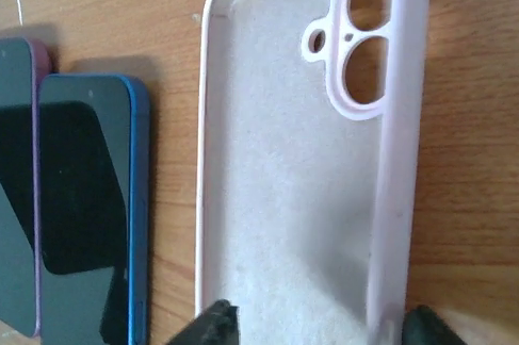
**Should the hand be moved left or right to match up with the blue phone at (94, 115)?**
Should be left.

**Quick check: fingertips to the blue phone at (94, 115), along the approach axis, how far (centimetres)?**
The blue phone at (94, 115) is 8.5 centimetres ahead.

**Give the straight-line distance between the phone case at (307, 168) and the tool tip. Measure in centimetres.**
Approximately 4.2 centimetres.

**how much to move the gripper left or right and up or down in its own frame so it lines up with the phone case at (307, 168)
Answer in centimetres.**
Shift 0.5 centimetres to the left and 2.1 centimetres up.

